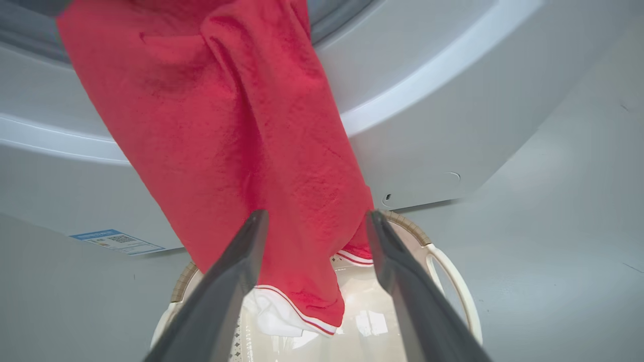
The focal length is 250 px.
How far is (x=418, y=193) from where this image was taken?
0.352 m

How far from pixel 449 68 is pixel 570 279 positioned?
455 millimetres

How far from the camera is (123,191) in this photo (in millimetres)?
227

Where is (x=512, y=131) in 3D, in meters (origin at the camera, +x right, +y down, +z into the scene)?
(0.193, -0.061, 0.246)

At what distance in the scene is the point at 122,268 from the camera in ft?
1.312

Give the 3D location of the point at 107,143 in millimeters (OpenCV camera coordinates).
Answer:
(-174, -39, 193)

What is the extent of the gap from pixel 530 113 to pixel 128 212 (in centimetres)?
42.3

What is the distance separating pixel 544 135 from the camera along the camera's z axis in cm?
49.4

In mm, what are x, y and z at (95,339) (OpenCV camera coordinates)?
(-353, 231, 362)

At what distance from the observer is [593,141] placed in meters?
0.503

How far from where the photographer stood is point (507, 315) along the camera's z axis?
36.5 cm

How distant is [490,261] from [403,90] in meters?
0.348

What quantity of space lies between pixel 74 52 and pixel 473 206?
512 millimetres

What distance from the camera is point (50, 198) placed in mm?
223

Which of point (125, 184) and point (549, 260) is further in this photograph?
point (549, 260)

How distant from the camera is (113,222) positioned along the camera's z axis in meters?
0.277

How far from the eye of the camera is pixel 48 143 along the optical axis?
175mm

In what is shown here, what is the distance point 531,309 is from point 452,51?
0.420m

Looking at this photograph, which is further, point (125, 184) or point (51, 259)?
point (51, 259)

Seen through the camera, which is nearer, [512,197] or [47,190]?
[47,190]

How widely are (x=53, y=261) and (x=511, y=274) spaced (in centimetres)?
77.6
